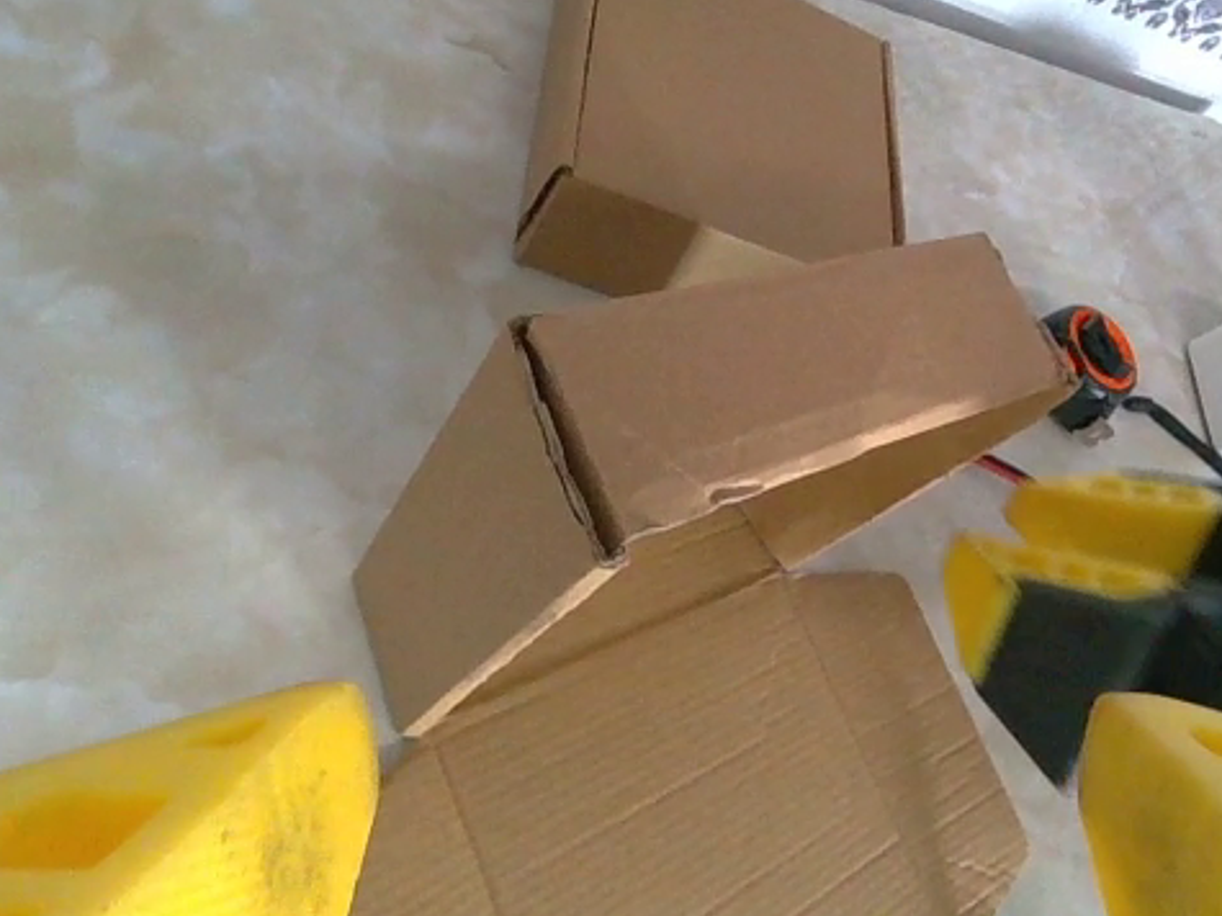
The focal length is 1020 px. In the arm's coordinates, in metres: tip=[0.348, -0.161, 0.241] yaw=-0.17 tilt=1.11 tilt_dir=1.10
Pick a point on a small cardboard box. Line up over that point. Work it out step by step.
Small cardboard box: pixel (713, 137)
Where the gripper would land: (270, 911)
Offset right in the picture ≈ 0.090 m
Offset up in the picture ≈ 0.270 m
Picture right, in the arm's axes = (cos(yaw), sin(yaw)) = (cos(-0.17), sin(-0.17)) = (0.986, -0.169)
Picture up, in the arm's axes = (-sin(yaw), cos(yaw)) = (0.169, 0.986)
Move = offset right × picture right + offset up × picture up = 0.090 × (0.986, -0.169) + 0.270 × (0.169, 0.986) = (0.134, 0.251) m
Target = tip + move = (0.348, -0.161) + (0.134, 0.251) = (0.482, 0.090) m
Distance to move = √(0.134² + 0.251²) = 0.285 m
Lined up before moving (within 0.02 m)? 0.285 ≥ 0.02, so no
